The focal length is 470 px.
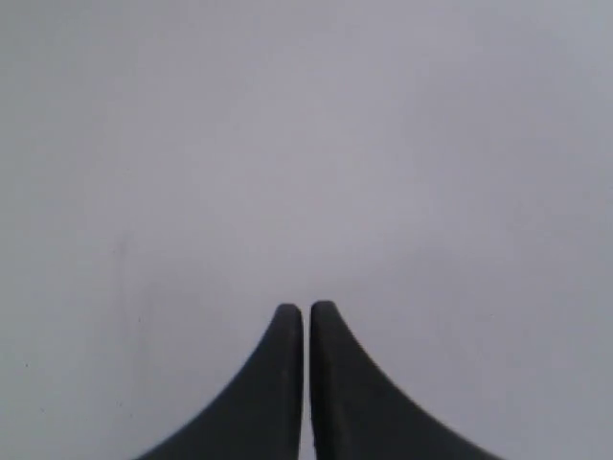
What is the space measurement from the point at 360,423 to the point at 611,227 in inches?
9.39

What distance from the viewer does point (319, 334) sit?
3.81 inches

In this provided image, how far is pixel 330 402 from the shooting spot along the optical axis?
2.91 inches

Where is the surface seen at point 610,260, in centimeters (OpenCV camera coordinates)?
(15.7, 2.6, 24.4)

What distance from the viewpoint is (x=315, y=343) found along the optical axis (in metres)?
0.10

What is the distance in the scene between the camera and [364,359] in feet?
0.28

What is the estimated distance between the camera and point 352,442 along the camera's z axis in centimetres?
6.1

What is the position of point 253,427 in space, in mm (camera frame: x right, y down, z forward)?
(-7, 30, 66)

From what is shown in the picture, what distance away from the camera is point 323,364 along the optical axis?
87 millimetres

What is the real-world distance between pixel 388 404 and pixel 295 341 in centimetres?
2.7

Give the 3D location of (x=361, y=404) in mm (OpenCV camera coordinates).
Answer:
(9, 30, 72)

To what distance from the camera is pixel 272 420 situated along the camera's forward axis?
0.07m

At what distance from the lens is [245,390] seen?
0.08 metres

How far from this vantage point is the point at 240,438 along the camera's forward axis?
0.06 metres
